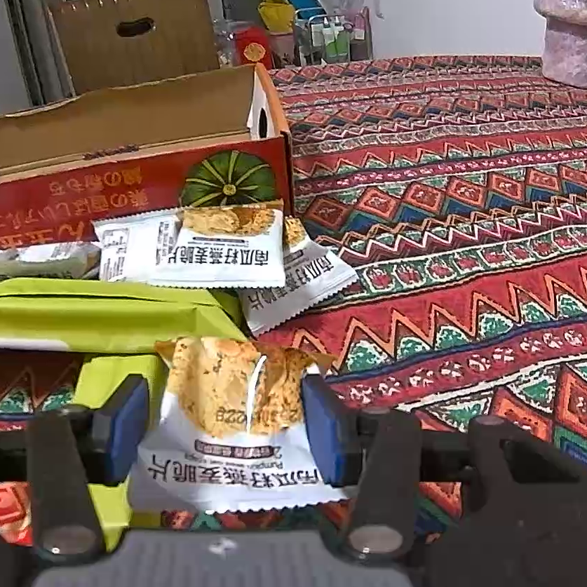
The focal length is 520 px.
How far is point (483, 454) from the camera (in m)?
0.075
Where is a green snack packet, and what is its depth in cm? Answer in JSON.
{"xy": [69, 315], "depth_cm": 22.2}
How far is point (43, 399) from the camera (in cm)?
23.7
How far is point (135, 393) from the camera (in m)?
0.118
